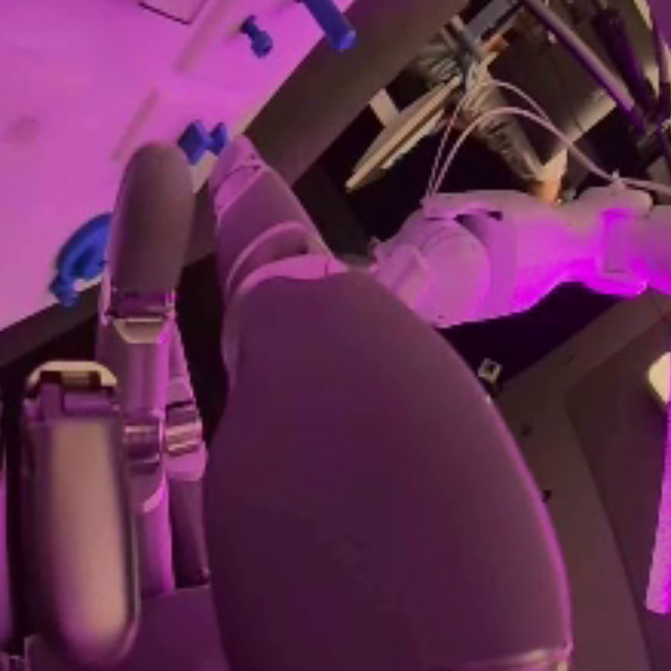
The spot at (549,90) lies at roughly 133.2 centimetres from the camera.
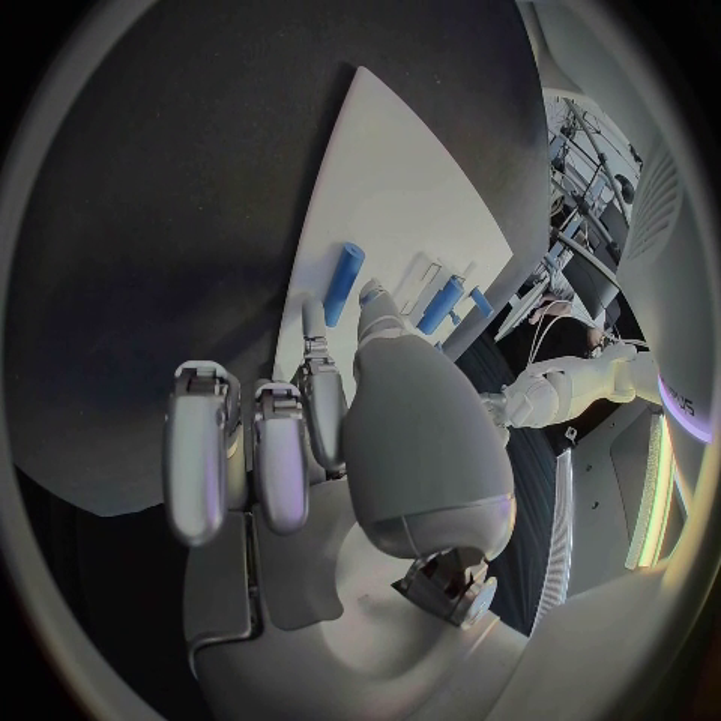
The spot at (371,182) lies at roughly 9.8 centimetres from the camera.
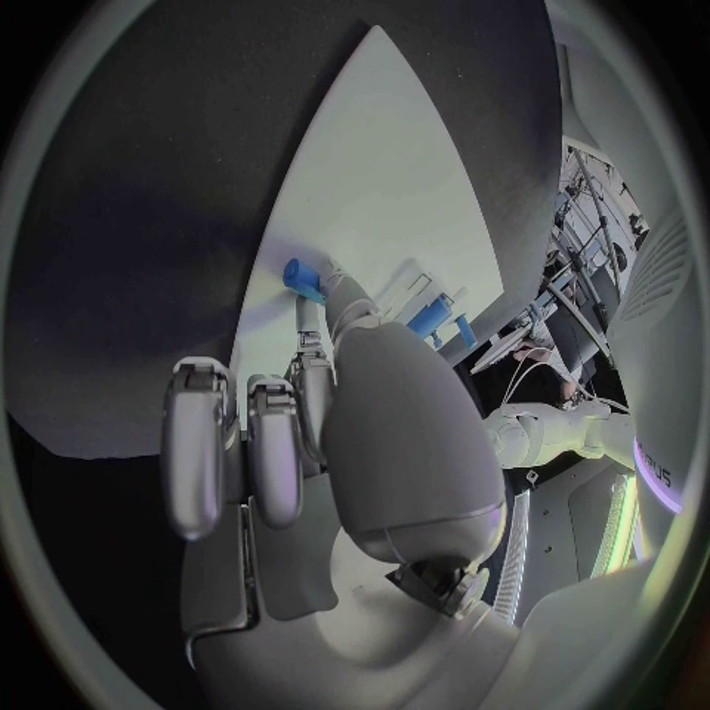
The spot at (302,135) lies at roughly 6.5 centimetres from the camera.
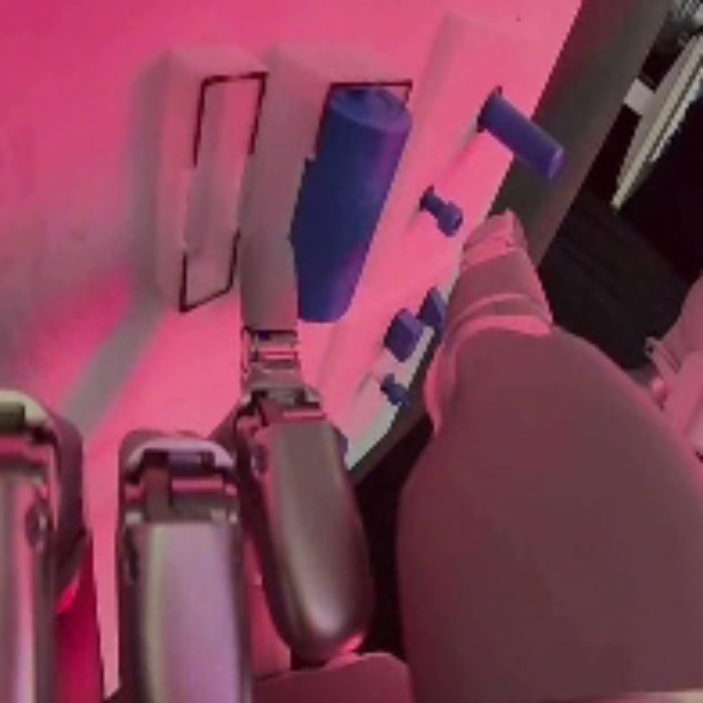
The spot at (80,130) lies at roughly 8.9 centimetres from the camera.
